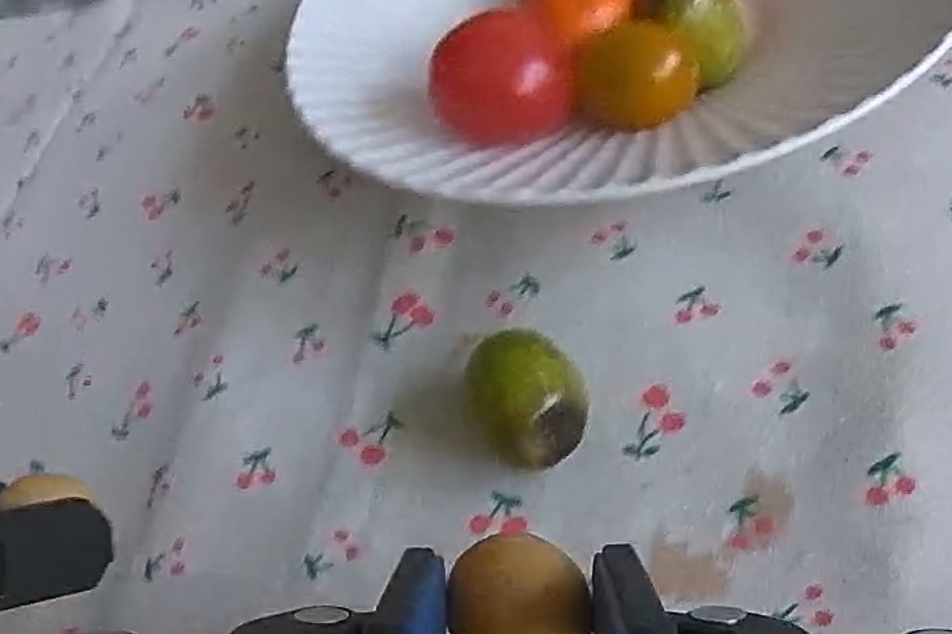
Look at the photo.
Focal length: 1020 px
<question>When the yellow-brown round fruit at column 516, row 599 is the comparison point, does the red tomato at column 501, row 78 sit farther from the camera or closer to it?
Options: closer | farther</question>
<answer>farther</answer>
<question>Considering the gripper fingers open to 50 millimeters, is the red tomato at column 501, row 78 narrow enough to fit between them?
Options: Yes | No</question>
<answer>Yes</answer>
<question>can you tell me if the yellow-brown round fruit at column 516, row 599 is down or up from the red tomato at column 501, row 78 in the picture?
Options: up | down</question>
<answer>down</answer>
